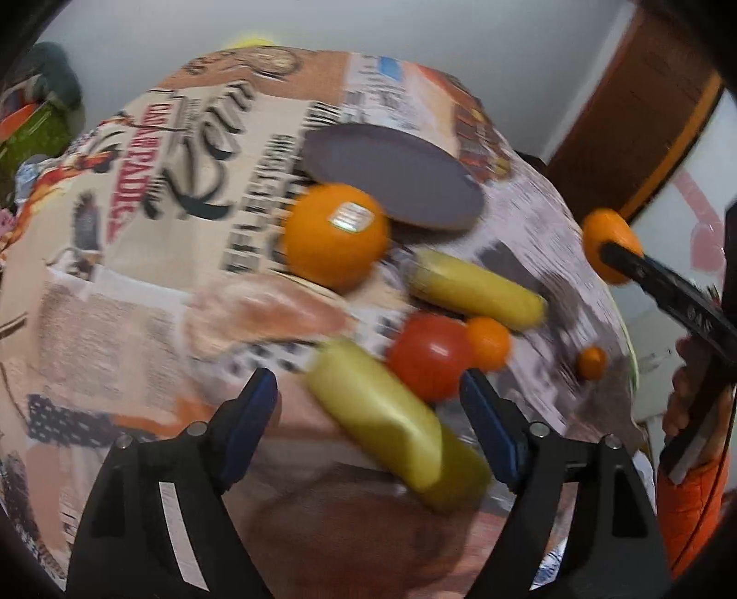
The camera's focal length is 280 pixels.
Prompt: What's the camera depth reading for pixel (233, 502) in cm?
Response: 9.9 cm

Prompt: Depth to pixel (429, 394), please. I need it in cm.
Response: 13.3 cm

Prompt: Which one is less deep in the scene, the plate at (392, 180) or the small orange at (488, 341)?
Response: the small orange

